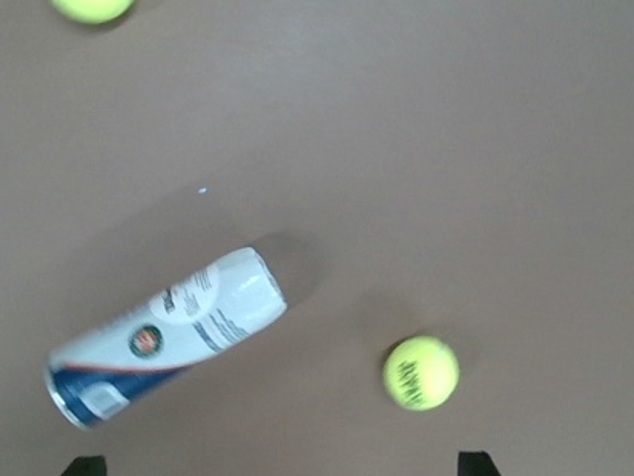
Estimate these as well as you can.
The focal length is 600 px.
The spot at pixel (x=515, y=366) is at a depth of 628 millimetres.
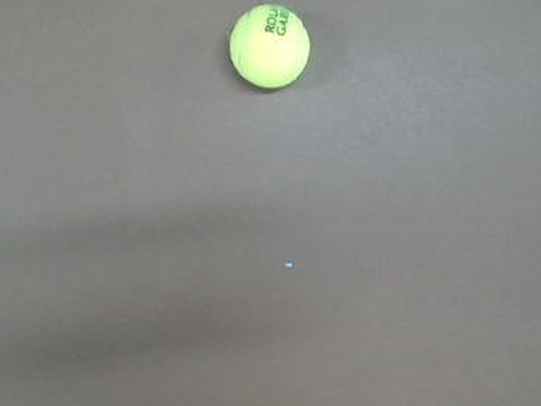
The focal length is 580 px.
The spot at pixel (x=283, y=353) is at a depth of 561 millimetres.
